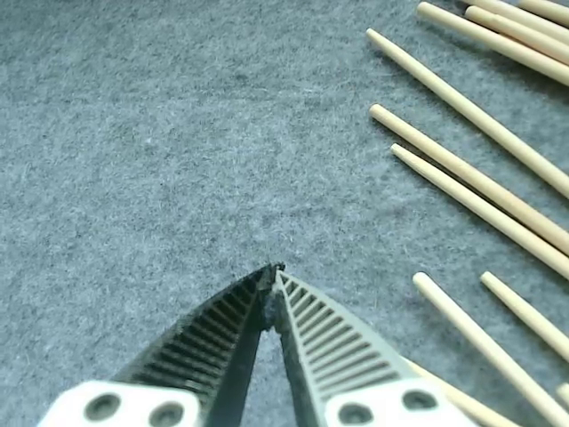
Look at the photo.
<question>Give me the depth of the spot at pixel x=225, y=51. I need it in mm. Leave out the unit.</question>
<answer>216</answer>
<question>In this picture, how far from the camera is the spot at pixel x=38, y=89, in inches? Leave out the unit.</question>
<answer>10.1</answer>
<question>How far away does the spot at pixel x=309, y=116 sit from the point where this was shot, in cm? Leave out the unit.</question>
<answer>18.5</answer>
